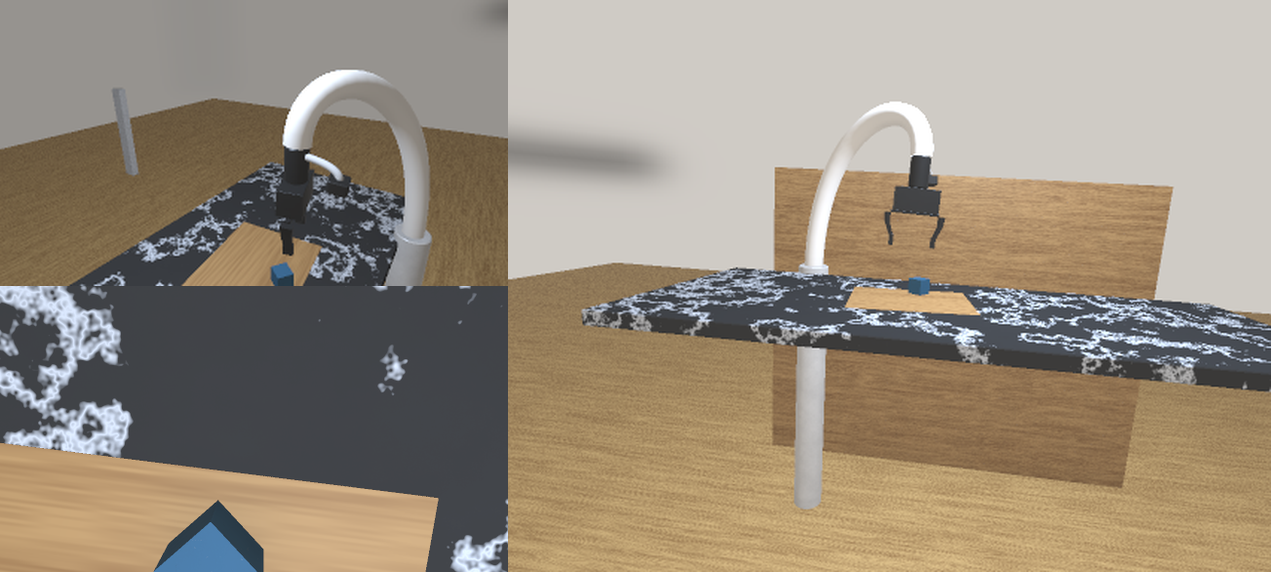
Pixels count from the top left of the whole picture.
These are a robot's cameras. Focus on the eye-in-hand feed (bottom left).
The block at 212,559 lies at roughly 9.5 inches from the camera.
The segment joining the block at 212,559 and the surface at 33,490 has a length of 4.4 inches.
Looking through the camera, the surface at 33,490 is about 10.9 inches away.
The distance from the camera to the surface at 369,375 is 10.4 inches.
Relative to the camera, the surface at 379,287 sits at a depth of 10.2 inches.
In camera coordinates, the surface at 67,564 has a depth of 11.1 inches.
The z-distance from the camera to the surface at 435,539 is 10.8 inches.
